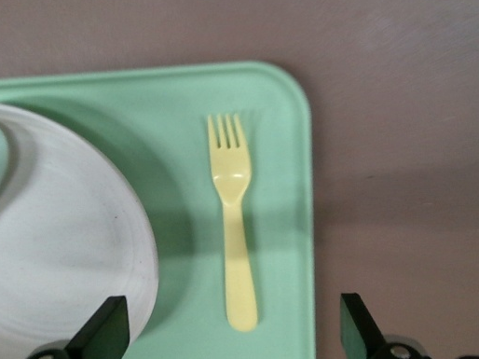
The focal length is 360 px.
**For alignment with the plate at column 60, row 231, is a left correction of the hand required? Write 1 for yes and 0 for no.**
1

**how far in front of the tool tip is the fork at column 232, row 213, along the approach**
about 7.8cm

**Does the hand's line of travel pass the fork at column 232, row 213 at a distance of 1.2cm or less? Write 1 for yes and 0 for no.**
0

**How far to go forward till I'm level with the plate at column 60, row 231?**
about 9.2cm

